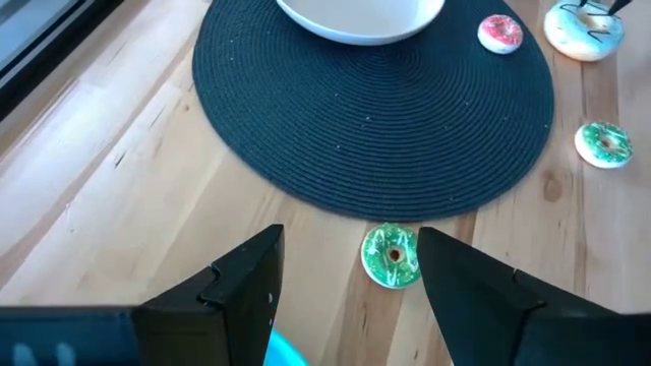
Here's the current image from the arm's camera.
gripper to the small green donut at (x=392, y=253): go left or go right?
1: right
2: left
1
Looking through the gripper camera, what's the vertical distance between the gripper's aim line and the small green donut at (x=392, y=253)?
1: up: 0.077 m
2: down: 0.077 m
2
How far ahead of the fingertips is the small green donut at (x=392, y=253), measured along the gripper's pointing direction?
1: 0.121 m
2: 0.044 m
3: 0.073 m
4: 0.026 m
1
